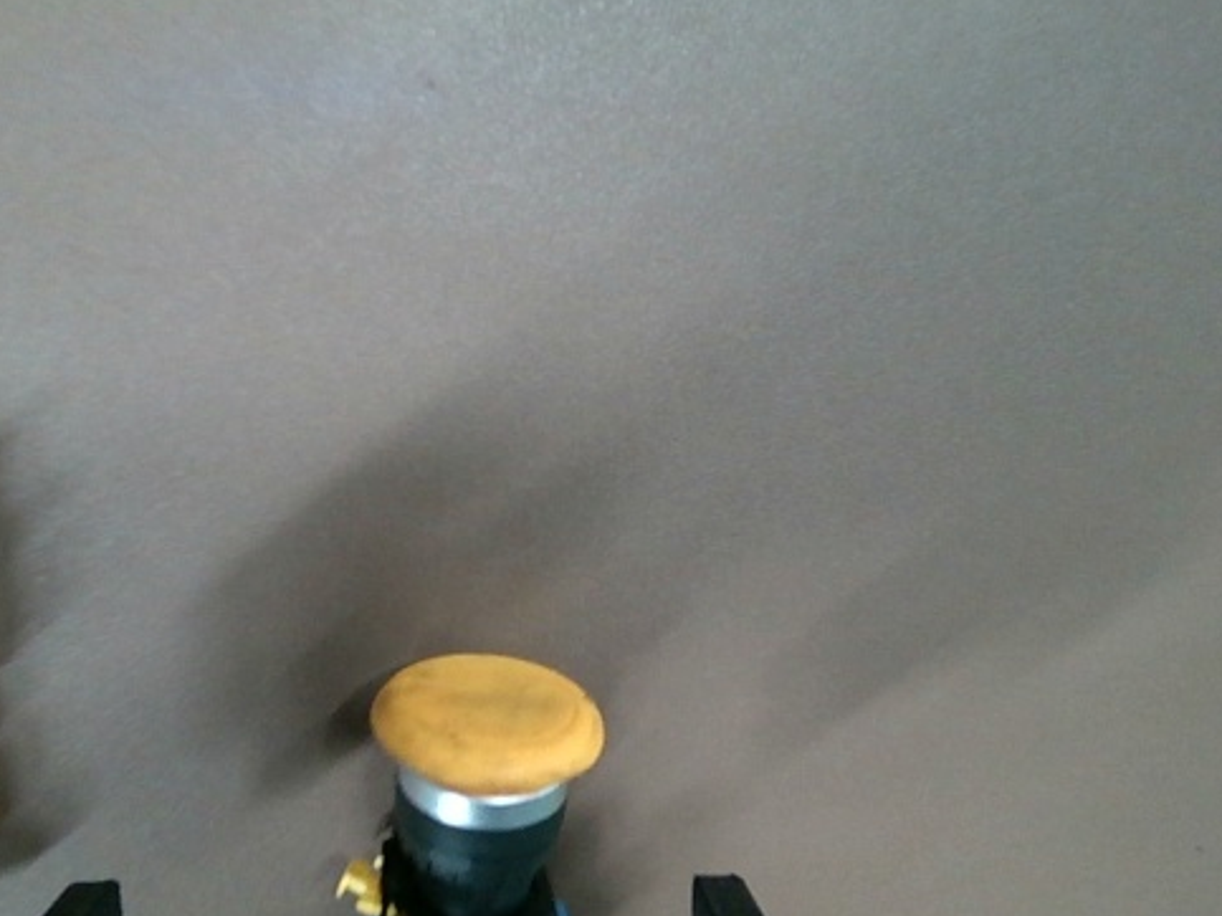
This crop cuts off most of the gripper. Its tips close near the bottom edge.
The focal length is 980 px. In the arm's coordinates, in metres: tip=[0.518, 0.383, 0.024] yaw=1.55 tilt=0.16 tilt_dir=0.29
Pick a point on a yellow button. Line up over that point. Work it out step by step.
Yellow button: at (474, 902)
Where the gripper would land: (409, 878)
Error right in the picture ≈ 0.011 m
Error up in the picture ≈ -0.003 m
Picture right, in the arm's axes = (cos(yaw), sin(yaw)) = (cos(1.55), sin(1.55)) = (0.021, 1.000)
Picture up, in the arm's axes = (-sin(yaw), cos(yaw)) = (-1.000, 0.021)
Move = error right × picture right + error up × picture up = 0.011 × (0.021, 1.000) + (-0.003) × (-1.000, 0.021) = (0.003, 0.011) m
New position = tip + move = (0.518, 0.383) + (0.003, 0.011) = (0.521, 0.394) m
Distance to move = √(0.003² + 0.011²) = 0.011 m
Lined up before the move (within 0.02 m)? 0.011 < 0.02, so yes
